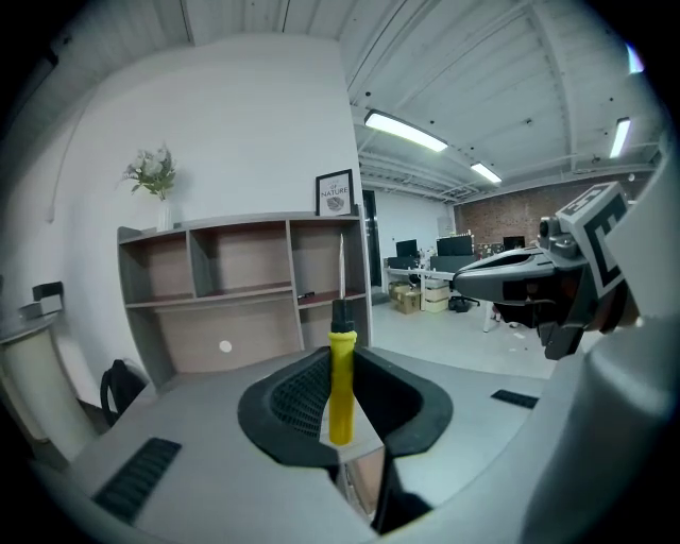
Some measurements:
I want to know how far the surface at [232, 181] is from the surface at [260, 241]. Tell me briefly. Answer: ~11.0 inches
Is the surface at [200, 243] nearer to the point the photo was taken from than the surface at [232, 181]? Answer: yes
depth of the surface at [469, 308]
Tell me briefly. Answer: Close to 101.2 inches.
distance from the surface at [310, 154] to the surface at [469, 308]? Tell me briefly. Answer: roughly 137.7 inches
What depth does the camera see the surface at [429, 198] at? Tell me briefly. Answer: 169.5 inches.
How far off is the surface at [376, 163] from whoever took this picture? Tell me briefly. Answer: 102.1 inches, roughly.
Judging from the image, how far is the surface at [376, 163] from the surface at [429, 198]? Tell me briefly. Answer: ~106.6 inches
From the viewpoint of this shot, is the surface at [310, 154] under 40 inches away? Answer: yes
